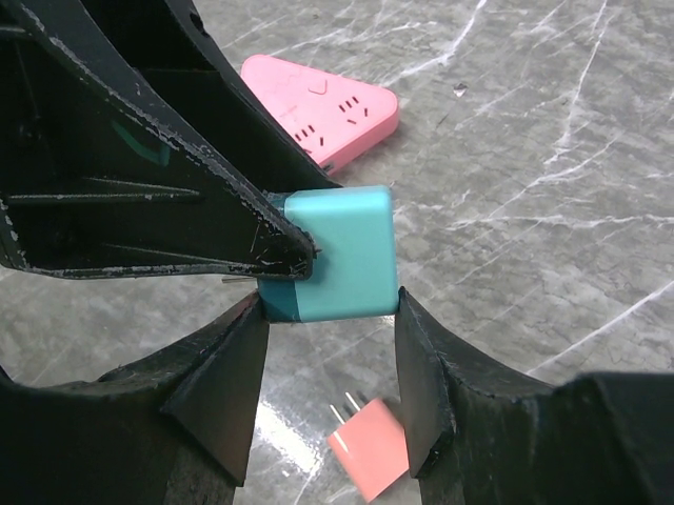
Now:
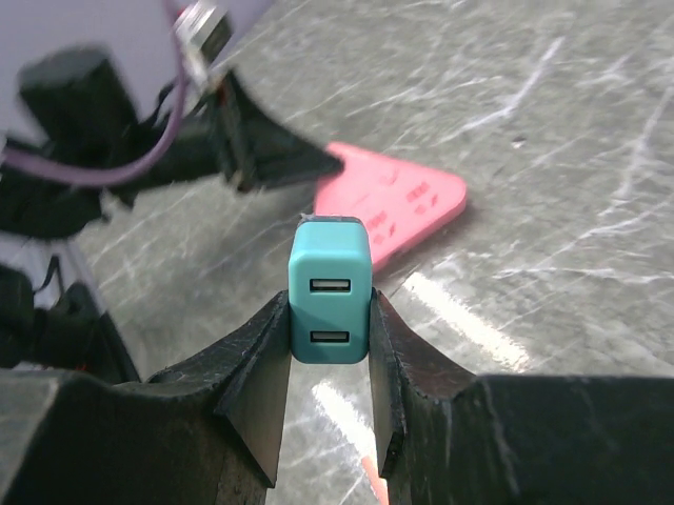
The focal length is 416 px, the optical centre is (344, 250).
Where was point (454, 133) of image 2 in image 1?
[391, 79]
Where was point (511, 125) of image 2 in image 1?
[451, 73]
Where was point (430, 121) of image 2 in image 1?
[363, 66]
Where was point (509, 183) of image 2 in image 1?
[454, 132]
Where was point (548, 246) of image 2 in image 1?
[499, 195]
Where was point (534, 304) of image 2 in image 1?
[491, 254]
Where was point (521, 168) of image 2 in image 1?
[465, 117]
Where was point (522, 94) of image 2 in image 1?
[459, 41]
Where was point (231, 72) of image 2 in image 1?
out of view
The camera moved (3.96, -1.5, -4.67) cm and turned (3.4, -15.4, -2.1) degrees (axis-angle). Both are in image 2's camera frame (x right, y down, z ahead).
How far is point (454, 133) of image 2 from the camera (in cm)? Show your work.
Match in image 1: (391, 79)
Lens distortion: small
With the camera's turn undone = (391, 79) rotated by (-3.4, 15.4, 2.1) degrees = (515, 100)
Parallax in x = 515 − 454 = 61 px
Pixels from centre = 515 − 344 = 171 px
Depth = (focal length × move right − pixels from centre × move ahead) ÷ parallax = (416 × 3.96 − 171 × (-4.67)) ÷ 61 = (1647.36 − (-798.57)) ÷ 61 = 2445.93 ÷ 61 = 40.1 cm
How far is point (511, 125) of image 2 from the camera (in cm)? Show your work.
Match in image 1: (451, 73)
Lens distortion: small
With the camera's turn undone = (451, 73) rotated by (-3.4, 15.4, 2.1) degrees = (585, 89)
Parallax in x = 585 − 511 = 74 px
Pixels from centre = 585 − 344 = 241 px
Depth = (focal length × move right − pixels from centre × move ahead) ÷ parallax = (416 × 3.96 − 241 × (-4.67)) ÷ 74 = (1647.36 − (-1125.47)) ÷ 74 = 2772.83 ÷ 74 = 37.5 cm
